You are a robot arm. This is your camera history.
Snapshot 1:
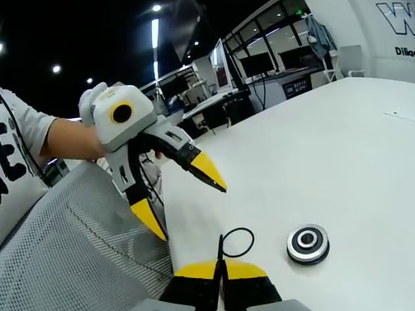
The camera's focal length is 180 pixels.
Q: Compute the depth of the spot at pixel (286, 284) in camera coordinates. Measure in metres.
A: 0.1
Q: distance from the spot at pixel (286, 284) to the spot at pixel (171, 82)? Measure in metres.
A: 3.8
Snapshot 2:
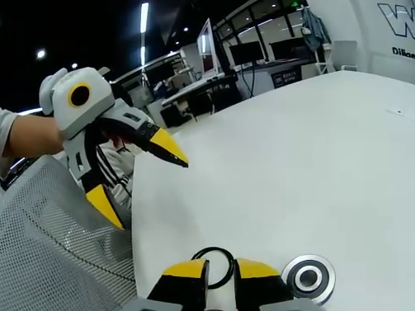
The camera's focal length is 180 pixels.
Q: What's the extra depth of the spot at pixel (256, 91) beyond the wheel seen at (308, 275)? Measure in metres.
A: 2.0
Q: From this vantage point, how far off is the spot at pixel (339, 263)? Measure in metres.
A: 0.1
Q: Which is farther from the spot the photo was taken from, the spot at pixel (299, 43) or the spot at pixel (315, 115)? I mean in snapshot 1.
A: spot at pixel (299, 43)
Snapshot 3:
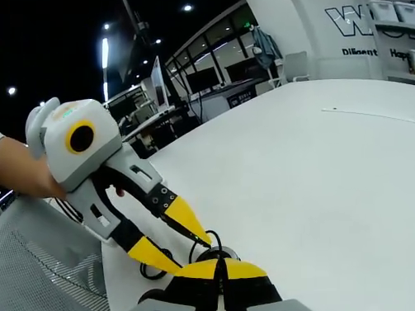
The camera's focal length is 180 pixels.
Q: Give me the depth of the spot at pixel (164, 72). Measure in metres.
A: 0.7
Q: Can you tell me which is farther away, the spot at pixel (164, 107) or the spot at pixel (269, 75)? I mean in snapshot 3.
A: spot at pixel (269, 75)
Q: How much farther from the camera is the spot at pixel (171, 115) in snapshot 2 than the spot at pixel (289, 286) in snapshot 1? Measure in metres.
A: 3.5
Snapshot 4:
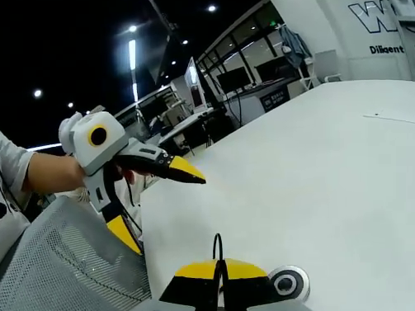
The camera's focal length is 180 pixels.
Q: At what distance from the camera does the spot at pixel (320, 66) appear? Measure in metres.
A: 1.7
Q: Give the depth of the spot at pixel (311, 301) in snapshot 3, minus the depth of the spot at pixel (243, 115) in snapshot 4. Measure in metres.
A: -2.3
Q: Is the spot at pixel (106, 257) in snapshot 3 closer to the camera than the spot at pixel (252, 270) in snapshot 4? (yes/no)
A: no
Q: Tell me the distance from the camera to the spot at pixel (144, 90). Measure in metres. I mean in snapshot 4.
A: 4.5
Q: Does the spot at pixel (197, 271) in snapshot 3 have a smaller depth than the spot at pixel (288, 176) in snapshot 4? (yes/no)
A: yes
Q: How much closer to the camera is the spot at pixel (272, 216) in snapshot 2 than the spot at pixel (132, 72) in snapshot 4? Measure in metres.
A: 3.3
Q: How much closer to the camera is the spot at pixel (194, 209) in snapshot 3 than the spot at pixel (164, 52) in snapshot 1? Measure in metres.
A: 3.6
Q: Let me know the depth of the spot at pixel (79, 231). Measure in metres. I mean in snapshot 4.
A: 0.2
